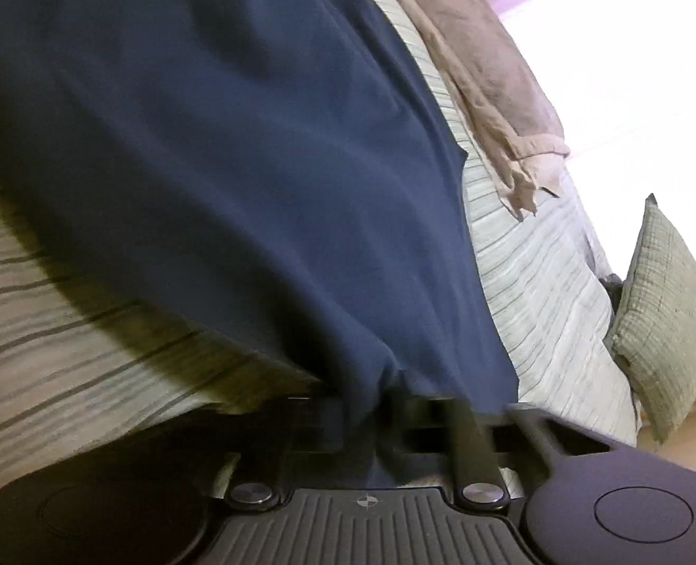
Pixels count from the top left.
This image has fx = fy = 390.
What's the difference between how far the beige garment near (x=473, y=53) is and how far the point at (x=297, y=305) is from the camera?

The beige garment near (x=473, y=53) sits deeper in the scene than the point at (x=297, y=305), by 344 mm.

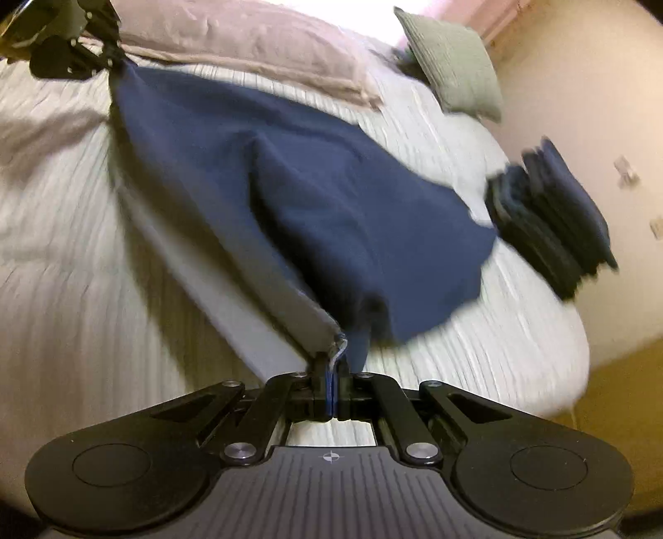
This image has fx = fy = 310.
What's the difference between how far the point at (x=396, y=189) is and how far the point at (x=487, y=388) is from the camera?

The point at (x=396, y=189) sits deeper in the scene than the point at (x=487, y=388), by 102 mm.

